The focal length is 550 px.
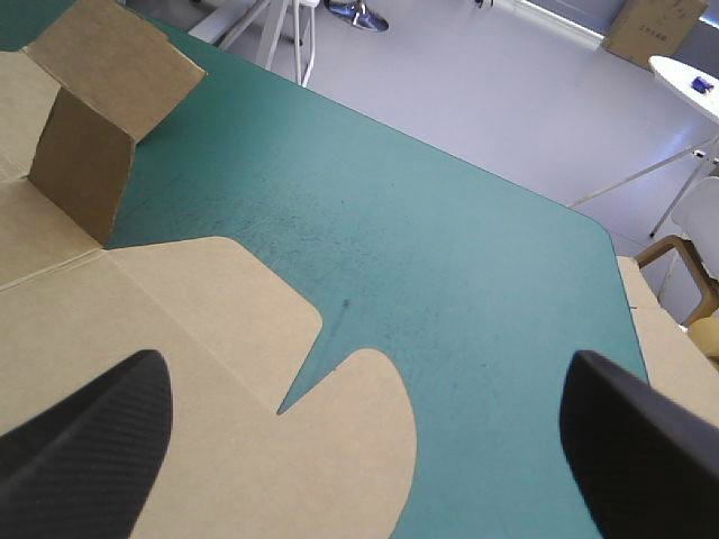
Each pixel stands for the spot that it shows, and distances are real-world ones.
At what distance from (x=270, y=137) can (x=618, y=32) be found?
13.061ft

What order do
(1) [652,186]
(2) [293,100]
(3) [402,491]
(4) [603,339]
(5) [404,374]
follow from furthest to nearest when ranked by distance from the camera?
(1) [652,186], (2) [293,100], (4) [603,339], (5) [404,374], (3) [402,491]

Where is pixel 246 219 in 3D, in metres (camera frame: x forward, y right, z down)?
(0.499, -0.100, -0.021)

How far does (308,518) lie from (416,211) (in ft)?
1.190

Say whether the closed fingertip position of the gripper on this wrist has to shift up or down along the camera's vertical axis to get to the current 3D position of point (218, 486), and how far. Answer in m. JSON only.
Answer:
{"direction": "down", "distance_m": 0.109}

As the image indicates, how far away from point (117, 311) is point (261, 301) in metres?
0.104

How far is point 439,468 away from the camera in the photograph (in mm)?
393

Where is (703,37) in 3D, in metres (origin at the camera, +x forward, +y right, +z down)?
(3.722, 2.298, -1.371)

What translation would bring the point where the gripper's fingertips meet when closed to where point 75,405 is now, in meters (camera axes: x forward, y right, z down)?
(-0.029, -0.048, -0.005)

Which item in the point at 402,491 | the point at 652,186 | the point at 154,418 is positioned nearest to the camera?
the point at 154,418

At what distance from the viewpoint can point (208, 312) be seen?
1.340 ft

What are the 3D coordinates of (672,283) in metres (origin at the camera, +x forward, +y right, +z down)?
(1.997, 1.119, 0.144)

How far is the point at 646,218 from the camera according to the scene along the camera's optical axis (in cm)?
237.2

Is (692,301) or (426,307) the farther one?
(692,301)

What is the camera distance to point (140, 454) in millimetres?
107

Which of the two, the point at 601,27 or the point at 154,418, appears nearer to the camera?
the point at 154,418

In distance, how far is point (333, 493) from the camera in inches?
13.73

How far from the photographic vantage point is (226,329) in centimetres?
40.4

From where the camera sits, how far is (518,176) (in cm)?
224.4

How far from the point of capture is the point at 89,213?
41.3cm

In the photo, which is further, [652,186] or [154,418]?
[652,186]

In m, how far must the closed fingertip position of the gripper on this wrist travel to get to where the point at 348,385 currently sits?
0.299

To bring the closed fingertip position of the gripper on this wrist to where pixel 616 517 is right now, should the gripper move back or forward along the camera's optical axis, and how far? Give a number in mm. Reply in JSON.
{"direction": "back", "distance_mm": 22}

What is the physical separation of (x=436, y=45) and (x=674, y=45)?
1.876 metres

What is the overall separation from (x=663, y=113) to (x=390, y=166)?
12.126 feet

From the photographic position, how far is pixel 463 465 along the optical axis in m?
0.404

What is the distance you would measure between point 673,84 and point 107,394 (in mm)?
2008
